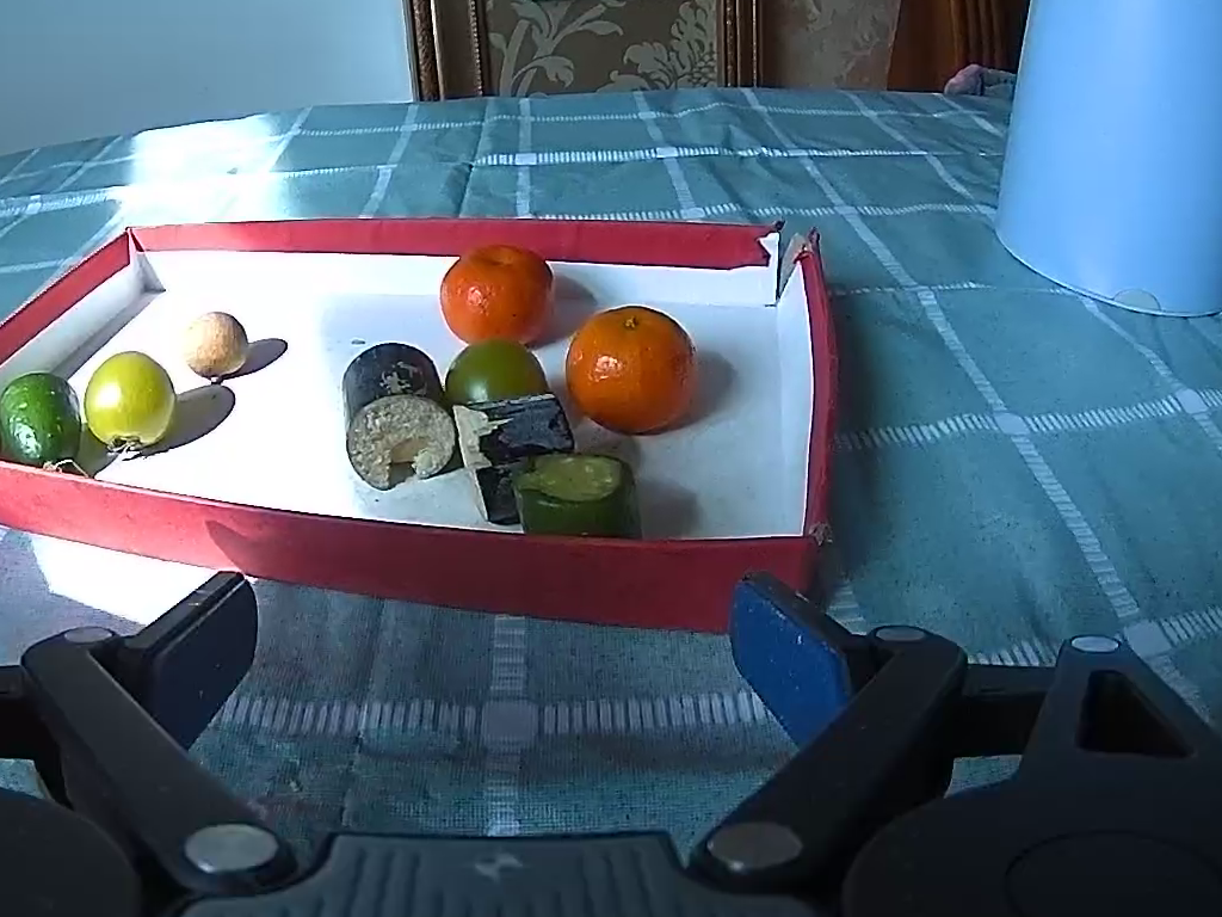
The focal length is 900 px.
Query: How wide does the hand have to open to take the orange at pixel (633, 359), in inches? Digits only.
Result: 1.6
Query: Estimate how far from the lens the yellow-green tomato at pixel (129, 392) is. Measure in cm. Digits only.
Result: 29.3
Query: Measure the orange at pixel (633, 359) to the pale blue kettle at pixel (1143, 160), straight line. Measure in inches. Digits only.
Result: 10.8
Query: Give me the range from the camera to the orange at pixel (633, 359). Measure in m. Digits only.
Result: 0.282
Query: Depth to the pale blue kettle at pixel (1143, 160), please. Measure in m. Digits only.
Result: 0.323
